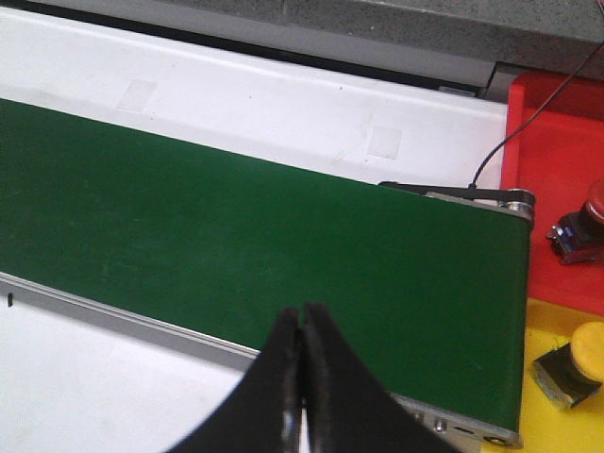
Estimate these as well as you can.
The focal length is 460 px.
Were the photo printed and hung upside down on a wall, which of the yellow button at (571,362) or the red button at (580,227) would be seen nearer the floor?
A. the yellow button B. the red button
B
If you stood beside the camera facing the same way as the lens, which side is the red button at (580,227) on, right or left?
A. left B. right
B
